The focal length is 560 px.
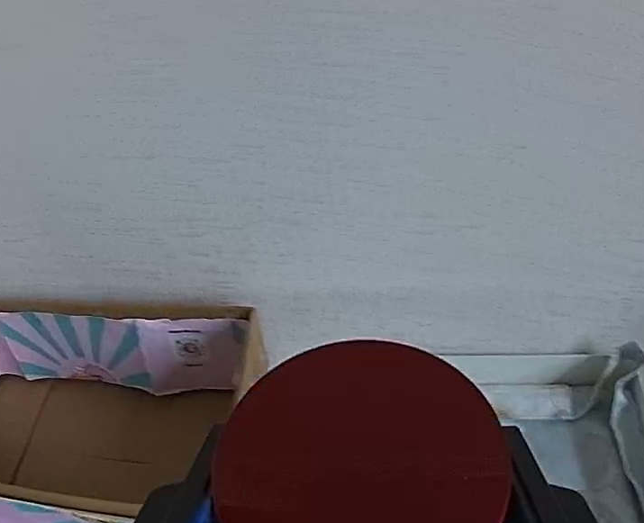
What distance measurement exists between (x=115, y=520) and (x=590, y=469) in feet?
1.145

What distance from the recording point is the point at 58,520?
0.955 ft

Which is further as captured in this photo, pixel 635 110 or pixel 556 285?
pixel 556 285

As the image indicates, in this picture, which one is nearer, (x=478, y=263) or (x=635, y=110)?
(x=635, y=110)

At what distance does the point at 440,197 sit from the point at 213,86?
15.6 cm

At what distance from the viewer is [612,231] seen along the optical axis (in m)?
0.343

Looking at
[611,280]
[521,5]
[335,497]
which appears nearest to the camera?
[335,497]

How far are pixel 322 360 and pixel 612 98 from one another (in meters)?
0.279

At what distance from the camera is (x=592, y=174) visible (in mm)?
319

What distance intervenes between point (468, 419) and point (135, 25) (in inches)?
11.26

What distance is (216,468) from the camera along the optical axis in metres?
0.090

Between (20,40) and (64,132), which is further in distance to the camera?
(64,132)

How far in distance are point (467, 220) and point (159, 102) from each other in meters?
0.210

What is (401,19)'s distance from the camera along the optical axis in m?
0.273

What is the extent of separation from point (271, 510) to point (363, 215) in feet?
0.921

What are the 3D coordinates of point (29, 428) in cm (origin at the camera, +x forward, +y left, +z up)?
(42.4, 26.4, -14.3)

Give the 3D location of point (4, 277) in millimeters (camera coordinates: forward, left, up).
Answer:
(411, 271, -10)

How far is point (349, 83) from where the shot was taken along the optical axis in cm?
30.0

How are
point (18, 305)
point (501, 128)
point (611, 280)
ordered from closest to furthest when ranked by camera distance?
point (501, 128)
point (611, 280)
point (18, 305)

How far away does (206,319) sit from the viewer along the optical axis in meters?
0.396

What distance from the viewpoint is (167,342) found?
41.2 cm

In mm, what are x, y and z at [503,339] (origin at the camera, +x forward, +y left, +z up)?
(415, -143, -62)

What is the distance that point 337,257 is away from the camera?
1.244ft
